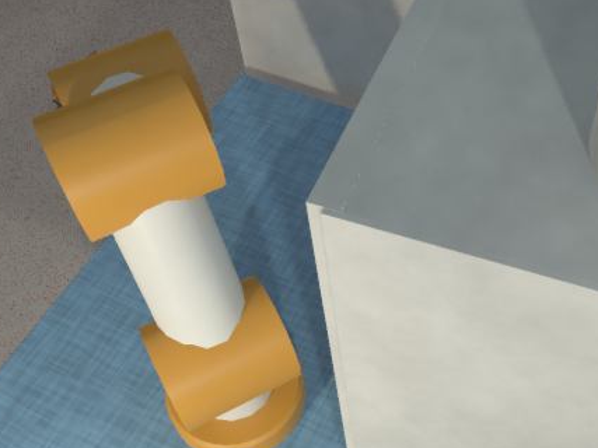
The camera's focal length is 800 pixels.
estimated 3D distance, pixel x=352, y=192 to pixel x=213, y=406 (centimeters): 40.4
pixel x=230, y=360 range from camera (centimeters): 70.5
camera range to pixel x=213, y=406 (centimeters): 71.5
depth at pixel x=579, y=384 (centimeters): 38.4
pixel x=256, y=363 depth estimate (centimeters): 71.2
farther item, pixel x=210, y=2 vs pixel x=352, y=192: pixel x=210, y=2
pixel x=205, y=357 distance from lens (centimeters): 70.2
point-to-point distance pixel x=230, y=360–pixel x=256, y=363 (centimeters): 2.4
